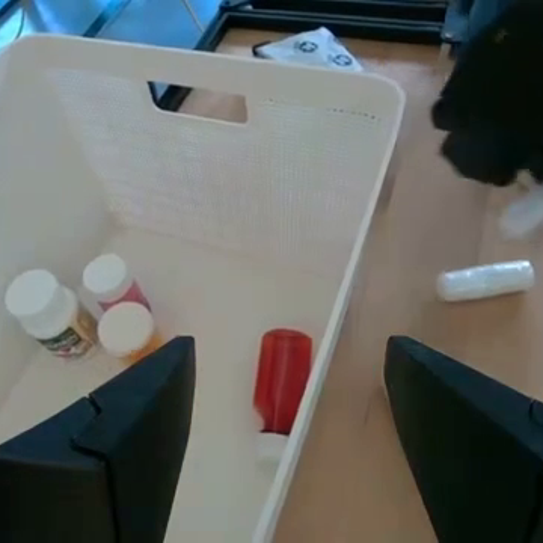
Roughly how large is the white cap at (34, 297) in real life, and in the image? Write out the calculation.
Actual size ≈ 5.8 cm
Opposite edges: (15, 278), (65, 328)
Apparent size = √((65 − 15)² + (328 − 278)²) = 71 px
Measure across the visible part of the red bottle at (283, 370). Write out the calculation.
Actual size ≈ 8.1 cm
Opposite edges: (275, 431), (289, 331)
Apparent size = √((289 − 275)² + (431 − 331)²) = 101 px
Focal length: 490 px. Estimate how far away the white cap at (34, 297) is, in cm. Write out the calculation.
Distance = focal length × actual size / apparent size = 490 × 5.8 / 71 = 40.0 cm
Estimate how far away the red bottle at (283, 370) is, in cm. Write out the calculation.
Distance = focal length × actual size / apparent size = 490 × 8.1 / 101 = 39.3 cm
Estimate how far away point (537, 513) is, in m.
0.058
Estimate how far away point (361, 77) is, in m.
0.287
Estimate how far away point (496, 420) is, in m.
0.066
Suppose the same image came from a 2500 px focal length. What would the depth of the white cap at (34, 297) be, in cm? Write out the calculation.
Distance = focal length × actual size / apparent size = 2500 × 5.8 / 71 = 204.2 cm
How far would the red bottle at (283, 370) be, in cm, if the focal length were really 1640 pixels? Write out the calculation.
Distance = focal length × actual size / apparent size = 1640 × 8.1 / 101 = 131.5 cm
